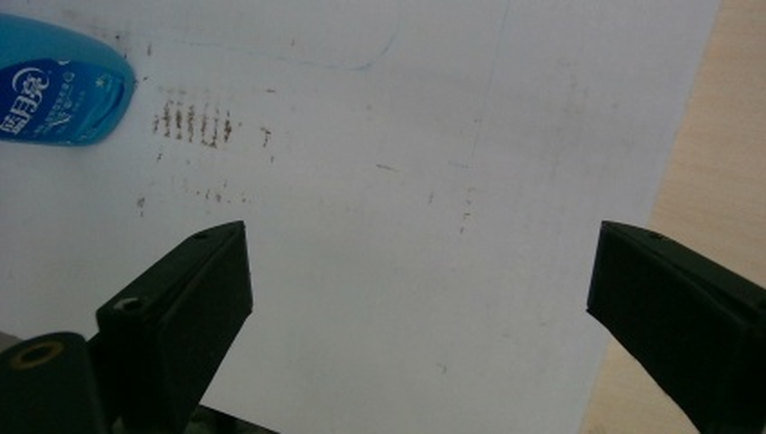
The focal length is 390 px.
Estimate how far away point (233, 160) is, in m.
0.312
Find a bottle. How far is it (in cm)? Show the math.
Location: (58, 93)
Edges: (67, 29), (67, 145)
Size in pixels = 145 − 29 = 116 px
Real size ≈ 8.4 cm
Distance from the camera = focal length × real size ÷ size in pixels = 390 × 8.4 ÷ 116 = 28.2 cm
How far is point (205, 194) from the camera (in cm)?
32.0
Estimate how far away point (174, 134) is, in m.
0.321
